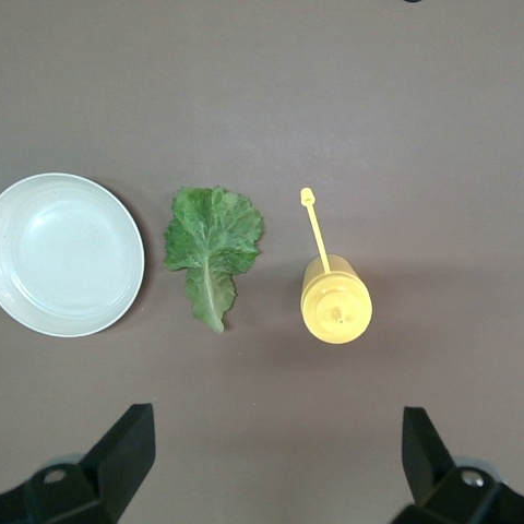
Sliding the green lettuce leaf straight sideways in the image until it meets the yellow squeeze bottle at column 335, row 300, which direction would it travel: left or right?
right
Which side of the yellow squeeze bottle at column 335, row 300 would I tap, left or right as seen in the image, to move it closer to the green lettuce leaf?
right
